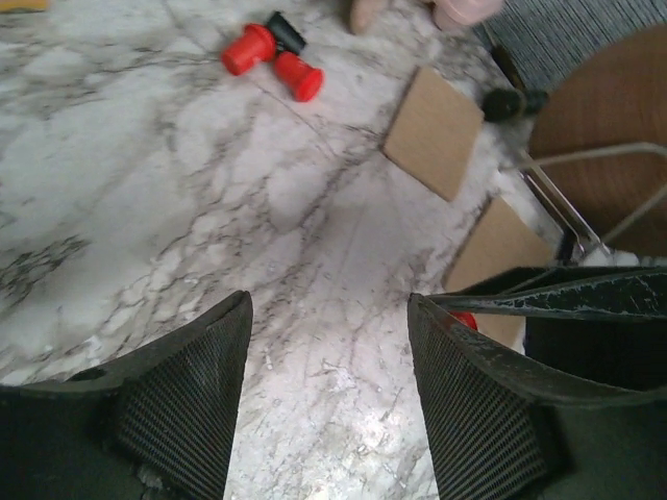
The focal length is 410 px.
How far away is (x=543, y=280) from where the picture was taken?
21.0cm

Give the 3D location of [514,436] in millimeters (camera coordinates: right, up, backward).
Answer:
(28, -28, -62)

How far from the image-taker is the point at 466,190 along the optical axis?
18.40 inches

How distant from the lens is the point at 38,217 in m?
0.281

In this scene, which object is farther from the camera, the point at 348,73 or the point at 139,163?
the point at 348,73

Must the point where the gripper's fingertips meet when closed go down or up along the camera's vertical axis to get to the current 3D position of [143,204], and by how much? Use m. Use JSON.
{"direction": "up", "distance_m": 0.054}

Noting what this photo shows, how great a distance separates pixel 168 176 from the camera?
0.328 meters

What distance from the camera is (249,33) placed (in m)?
0.366

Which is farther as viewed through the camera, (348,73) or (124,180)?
(348,73)

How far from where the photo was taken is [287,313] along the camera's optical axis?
0.336 metres

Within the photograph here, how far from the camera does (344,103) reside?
42.9cm

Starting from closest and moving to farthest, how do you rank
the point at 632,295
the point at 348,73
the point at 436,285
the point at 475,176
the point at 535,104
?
the point at 632,295
the point at 436,285
the point at 348,73
the point at 475,176
the point at 535,104

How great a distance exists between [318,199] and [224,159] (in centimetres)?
9.0

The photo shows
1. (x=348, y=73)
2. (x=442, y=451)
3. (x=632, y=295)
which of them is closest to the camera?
(x=442, y=451)

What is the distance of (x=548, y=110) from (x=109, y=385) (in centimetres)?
49.7

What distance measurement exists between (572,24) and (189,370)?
2.254 feet

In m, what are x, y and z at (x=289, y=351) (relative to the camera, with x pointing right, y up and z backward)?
(-0.035, -0.080, -0.327)

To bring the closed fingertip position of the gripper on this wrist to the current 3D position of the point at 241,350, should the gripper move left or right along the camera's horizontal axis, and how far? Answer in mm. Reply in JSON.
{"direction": "left", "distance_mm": 24}

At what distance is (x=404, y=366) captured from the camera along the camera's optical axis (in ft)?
1.203

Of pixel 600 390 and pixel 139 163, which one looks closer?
pixel 600 390

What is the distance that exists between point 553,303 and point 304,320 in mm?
204

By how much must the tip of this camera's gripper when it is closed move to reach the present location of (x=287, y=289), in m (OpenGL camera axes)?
(-0.032, -0.013, -0.192)

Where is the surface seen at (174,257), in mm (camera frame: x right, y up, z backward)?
(-121, -5, -311)

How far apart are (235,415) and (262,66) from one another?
0.358 metres

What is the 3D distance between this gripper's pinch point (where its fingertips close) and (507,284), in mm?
122

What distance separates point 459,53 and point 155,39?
379 mm

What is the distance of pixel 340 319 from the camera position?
35.4 cm
